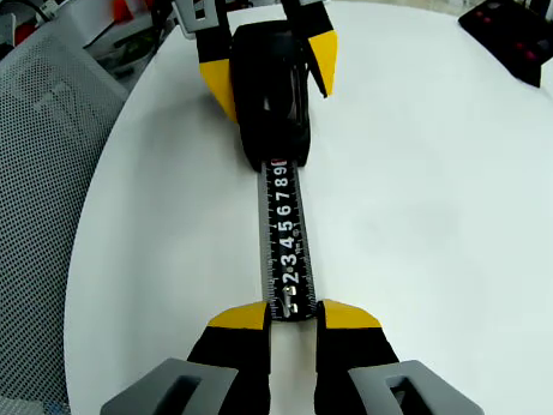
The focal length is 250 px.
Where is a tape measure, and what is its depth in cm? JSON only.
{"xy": [289, 294], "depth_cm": 11.7}
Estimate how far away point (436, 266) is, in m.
0.128
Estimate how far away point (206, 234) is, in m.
0.149
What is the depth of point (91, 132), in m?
0.222
